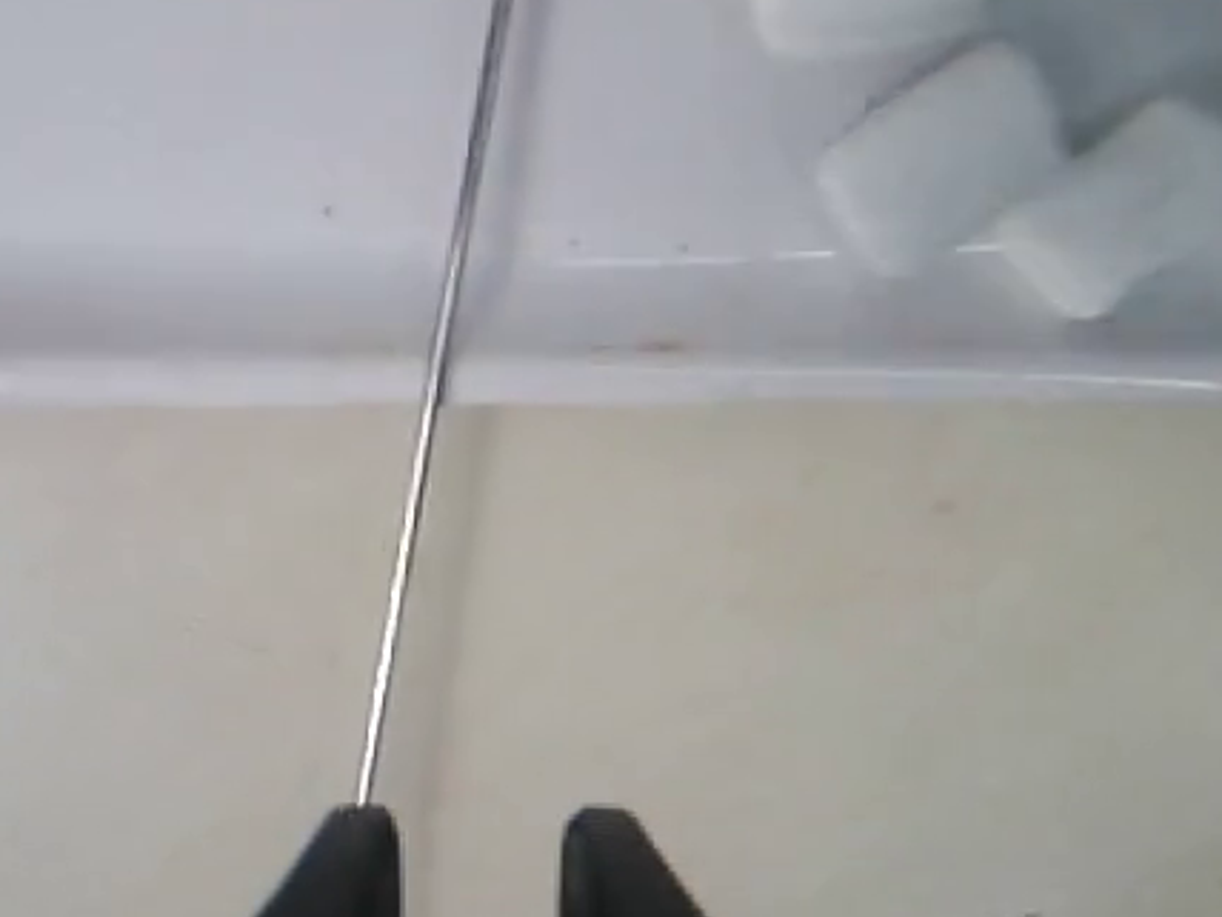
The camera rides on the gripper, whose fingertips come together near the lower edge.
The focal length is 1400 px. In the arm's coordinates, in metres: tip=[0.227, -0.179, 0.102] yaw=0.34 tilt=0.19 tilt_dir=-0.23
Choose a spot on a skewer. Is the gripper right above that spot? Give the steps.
Skewer: at (435, 395)
Spot straight below the gripper: (373, 439)
Offset right in the image ≈ 0.009 m
Offset up in the image ≈ 0.008 m
Image right, in the arm's axes = (cos(yaw), sin(yaw)) = (cos(0.34), sin(0.34)) = (0.943, 0.333)
Image up, in the arm's axes = (-sin(yaw), cos(yaw)) = (-0.333, 0.943)
Move = offset right × image right + offset up × image up = 0.009 × (0.943, 0.333) + 0.008 × (-0.333, 0.943) = (0.006, 0.011) m
Goal = tip + move = (0.227, -0.179) + (0.006, 0.011) = (0.233, -0.168) m
Length of the move = √(0.006² + 0.011²) = 0.013 m
Lined up (within 0.02 m)? 0.013 < 0.02, so yes
